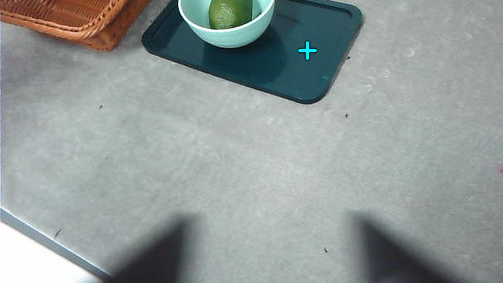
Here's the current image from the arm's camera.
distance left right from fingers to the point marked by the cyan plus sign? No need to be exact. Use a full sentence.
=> The sideways correction needed to align the end effector with the point marked by the cyan plus sign is 4 cm to the right.
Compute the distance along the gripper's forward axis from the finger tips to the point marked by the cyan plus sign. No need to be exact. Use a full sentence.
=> The remaining forward travel before the fingers are even with the point marked by the cyan plus sign is 37 cm.
